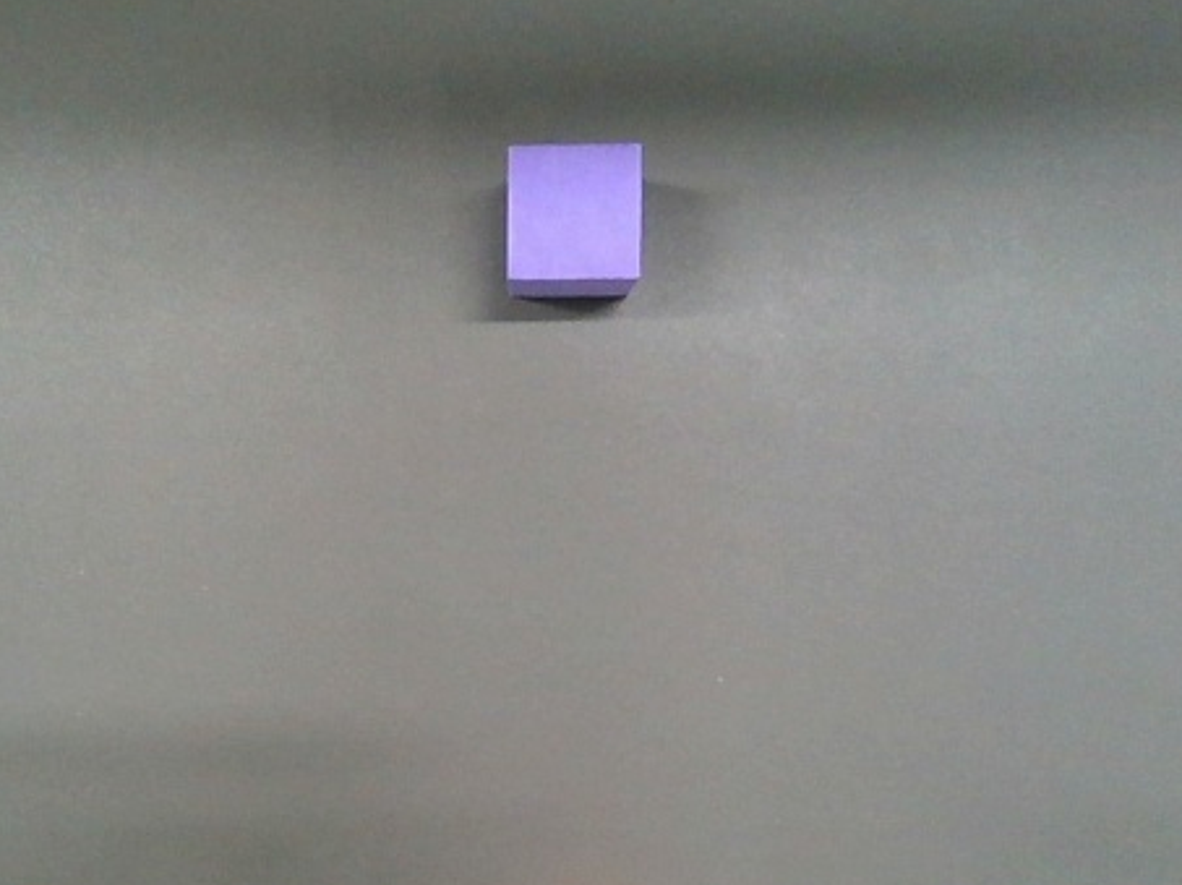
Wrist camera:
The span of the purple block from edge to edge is 61 millimetres.
